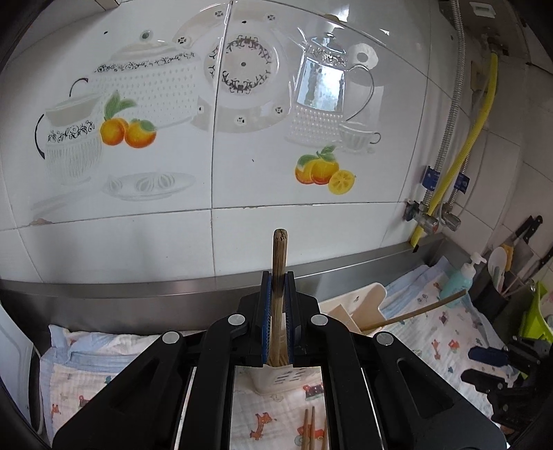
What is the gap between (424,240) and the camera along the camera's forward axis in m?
0.467

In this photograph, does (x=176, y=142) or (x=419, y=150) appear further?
(x=419, y=150)

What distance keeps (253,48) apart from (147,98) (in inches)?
4.58

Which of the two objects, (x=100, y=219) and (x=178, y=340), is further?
(x=100, y=219)

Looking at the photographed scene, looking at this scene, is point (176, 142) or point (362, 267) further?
point (362, 267)

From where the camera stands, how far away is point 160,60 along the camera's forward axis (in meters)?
0.134

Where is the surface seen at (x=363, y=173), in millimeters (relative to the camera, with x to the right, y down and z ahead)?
(125, -75, 294)

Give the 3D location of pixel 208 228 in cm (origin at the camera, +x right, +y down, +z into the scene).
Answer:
(-8.7, 0.6, 25.2)

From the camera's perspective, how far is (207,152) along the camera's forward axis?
20.5 centimetres

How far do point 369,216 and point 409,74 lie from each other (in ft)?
0.853

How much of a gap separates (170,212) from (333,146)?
0.704 ft

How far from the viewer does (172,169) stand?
19.9 cm

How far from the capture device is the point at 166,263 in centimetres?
25.5

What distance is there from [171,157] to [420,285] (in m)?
0.626

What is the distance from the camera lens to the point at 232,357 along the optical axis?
2.54 inches

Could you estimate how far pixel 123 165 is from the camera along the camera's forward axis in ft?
0.568

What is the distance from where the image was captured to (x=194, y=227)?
0.244 metres

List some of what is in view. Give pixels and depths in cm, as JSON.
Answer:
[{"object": "cream utensil holder", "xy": [356, 307], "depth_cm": 29.4}, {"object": "upright chopstick", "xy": [278, 270], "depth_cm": 12.2}]
